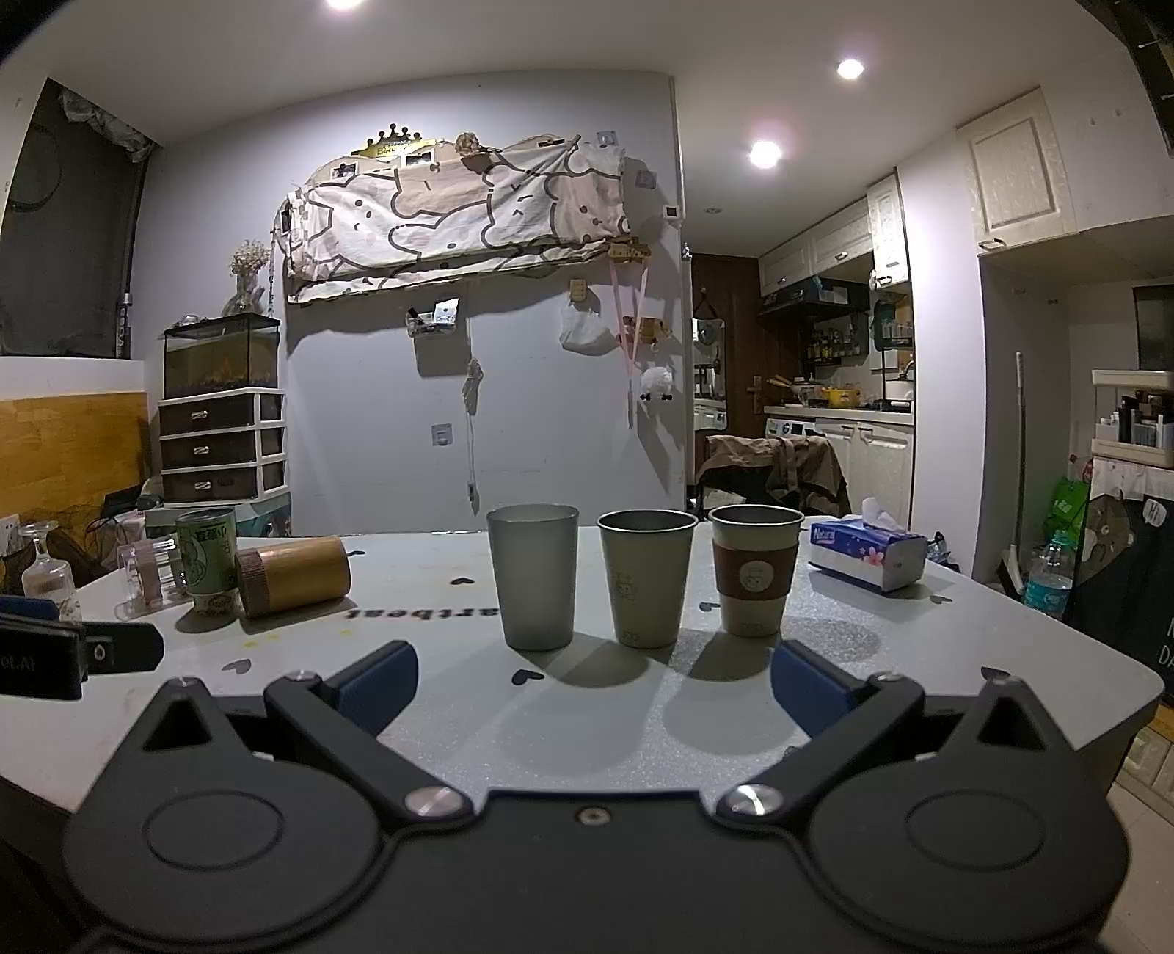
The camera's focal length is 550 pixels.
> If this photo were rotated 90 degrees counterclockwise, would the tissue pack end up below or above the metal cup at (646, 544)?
above
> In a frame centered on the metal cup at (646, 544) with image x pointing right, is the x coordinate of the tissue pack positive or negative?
positive
